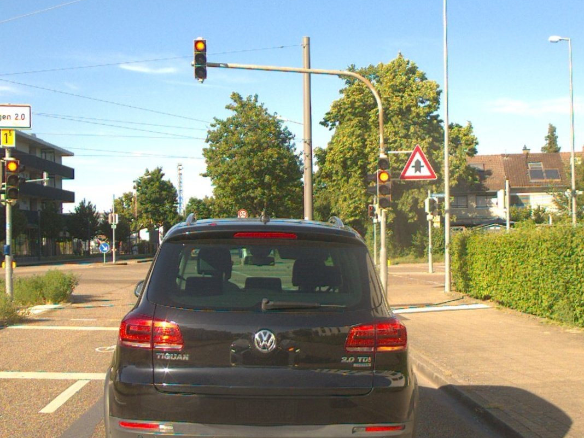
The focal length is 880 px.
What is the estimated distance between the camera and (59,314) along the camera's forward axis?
1861 cm

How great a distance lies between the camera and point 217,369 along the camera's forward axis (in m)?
4.62

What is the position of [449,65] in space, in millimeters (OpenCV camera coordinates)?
(4206, -3932, 23810)

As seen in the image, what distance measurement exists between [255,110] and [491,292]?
4857cm

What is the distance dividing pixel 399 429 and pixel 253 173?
6288 cm

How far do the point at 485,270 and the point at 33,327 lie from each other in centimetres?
1015

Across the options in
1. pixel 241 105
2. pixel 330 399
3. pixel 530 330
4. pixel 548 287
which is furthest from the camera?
pixel 241 105

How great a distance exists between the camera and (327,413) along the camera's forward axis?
15.6 feet

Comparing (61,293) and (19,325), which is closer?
(19,325)

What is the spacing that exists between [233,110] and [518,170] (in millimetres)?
24863

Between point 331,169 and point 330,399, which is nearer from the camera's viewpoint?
point 330,399

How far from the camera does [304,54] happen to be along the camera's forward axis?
51.9 metres

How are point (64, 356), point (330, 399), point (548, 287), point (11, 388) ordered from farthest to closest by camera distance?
point (548, 287)
point (64, 356)
point (11, 388)
point (330, 399)

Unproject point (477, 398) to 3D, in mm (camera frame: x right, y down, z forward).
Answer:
(1757, 1627, 8386)

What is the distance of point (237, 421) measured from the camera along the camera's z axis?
4616mm

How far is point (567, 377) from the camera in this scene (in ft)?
30.3

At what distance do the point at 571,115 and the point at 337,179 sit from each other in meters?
30.0

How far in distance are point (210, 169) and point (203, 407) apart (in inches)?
2512

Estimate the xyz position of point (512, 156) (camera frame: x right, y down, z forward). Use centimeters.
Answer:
(1912, -518, 7700)

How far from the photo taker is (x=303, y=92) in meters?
51.9

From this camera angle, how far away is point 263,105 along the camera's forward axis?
227ft

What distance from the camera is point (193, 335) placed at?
462cm

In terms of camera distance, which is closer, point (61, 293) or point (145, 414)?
point (145, 414)
